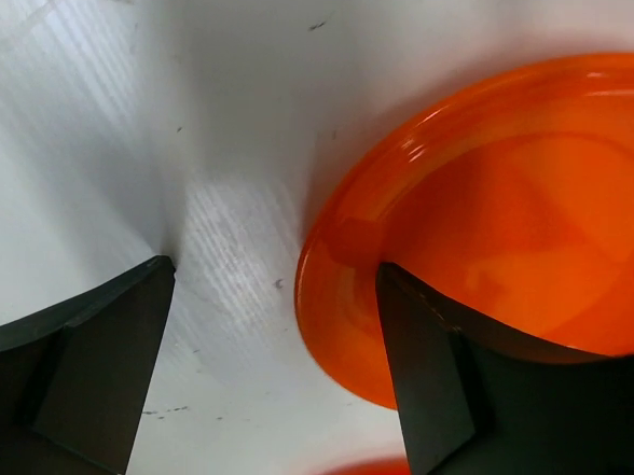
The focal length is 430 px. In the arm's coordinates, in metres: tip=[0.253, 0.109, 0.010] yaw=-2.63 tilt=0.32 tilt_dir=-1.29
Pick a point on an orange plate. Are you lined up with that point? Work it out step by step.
Orange plate: at (498, 195)
Where the gripper would land: (271, 264)
Offset right in the picture: about 0.073 m
Offset up in the picture: about 0.029 m
Picture right, in the arm's axes = (cos(yaw), sin(yaw)) = (cos(-2.63), sin(-2.63)) = (-0.872, -0.490)
Picture up, in the arm's axes = (-sin(yaw), cos(yaw)) = (0.490, -0.872)
Move = offset right * picture right + offset up * picture up = 0.073 * (-0.872, -0.490) + 0.029 * (0.490, -0.872) = (-0.049, -0.061) m
New position = tip + move = (0.253, 0.109) + (-0.049, -0.061) = (0.204, 0.048) m
Length of the move = sqrt((-0.049)^2 + (-0.061)^2) = 0.078 m
Lined up (within 0.02 m)? 0.078 >= 0.02, so no
